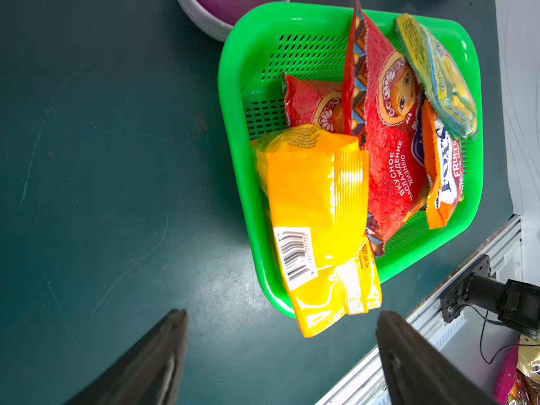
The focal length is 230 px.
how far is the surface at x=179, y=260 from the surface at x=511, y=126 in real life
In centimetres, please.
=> I'd say 84.0 cm.
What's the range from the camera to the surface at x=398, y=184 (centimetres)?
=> The depth is 25.5 cm.
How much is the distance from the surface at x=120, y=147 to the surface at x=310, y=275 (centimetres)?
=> I'd say 20.9 cm.
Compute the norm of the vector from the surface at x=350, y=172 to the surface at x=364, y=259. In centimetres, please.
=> It comes to 6.2 cm.
